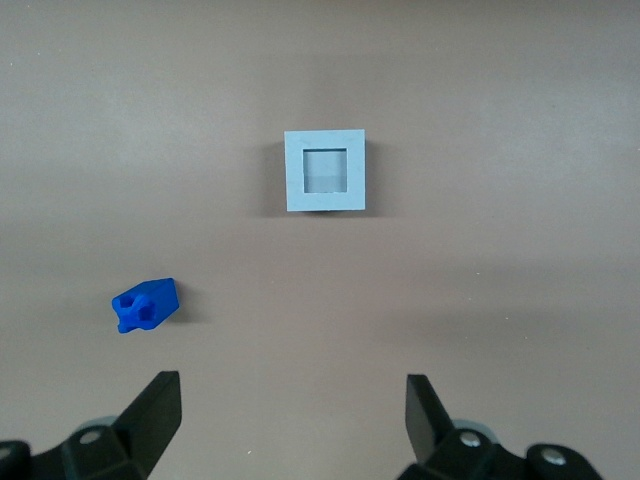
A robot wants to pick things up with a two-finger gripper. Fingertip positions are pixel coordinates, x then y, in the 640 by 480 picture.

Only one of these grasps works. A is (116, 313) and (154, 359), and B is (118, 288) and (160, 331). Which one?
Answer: B

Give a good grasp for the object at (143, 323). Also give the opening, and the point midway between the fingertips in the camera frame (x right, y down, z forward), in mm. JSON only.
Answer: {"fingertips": [[132, 277], [151, 336]], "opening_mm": 80, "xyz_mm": [-232, 84, 487]}

